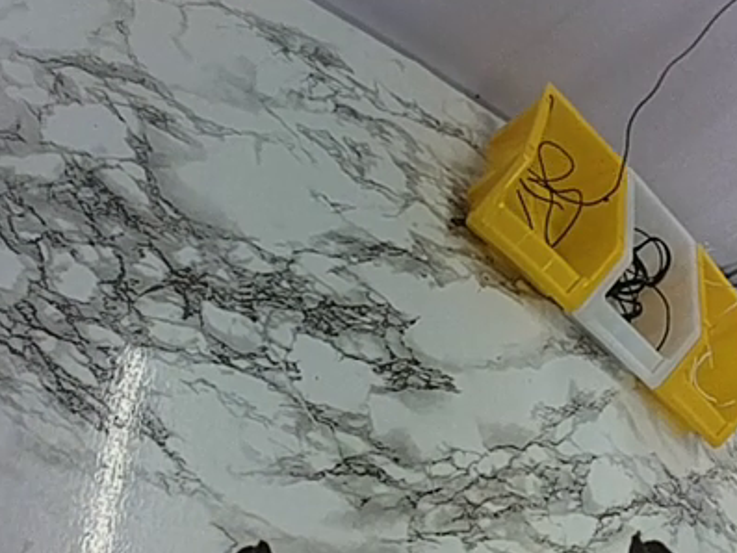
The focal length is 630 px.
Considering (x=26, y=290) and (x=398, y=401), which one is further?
(x=398, y=401)

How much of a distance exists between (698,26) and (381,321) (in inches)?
17.46

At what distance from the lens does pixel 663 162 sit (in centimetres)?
70.0

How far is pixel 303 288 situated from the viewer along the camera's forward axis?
0.387 metres

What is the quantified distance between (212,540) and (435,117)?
0.407m

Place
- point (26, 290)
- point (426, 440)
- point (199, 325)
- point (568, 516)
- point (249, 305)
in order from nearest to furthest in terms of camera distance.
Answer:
1. point (26, 290)
2. point (199, 325)
3. point (249, 305)
4. point (426, 440)
5. point (568, 516)

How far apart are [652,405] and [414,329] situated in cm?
29.0

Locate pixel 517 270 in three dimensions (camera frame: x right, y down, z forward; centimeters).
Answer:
(12.6, -0.5, 52.1)

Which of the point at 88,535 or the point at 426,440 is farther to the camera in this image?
the point at 426,440

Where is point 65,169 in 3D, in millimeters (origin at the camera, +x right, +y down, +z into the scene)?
(-172, -58, 324)

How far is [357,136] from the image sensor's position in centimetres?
47.9

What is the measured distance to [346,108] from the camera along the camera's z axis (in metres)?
0.487

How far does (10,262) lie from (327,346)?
190 millimetres

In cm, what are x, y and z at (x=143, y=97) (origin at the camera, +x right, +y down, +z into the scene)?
(-14.7, -11.3, 37.6)

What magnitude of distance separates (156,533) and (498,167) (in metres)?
0.379

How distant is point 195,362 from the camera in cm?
32.4

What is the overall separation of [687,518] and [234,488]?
1.448ft

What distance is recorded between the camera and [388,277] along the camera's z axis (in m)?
0.434

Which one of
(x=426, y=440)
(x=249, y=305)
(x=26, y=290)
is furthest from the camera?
(x=426, y=440)

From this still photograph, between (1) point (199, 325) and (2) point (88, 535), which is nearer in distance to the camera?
(2) point (88, 535)

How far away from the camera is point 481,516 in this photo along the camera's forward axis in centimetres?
38.3

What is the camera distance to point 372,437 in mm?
368

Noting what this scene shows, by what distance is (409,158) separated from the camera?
504 millimetres
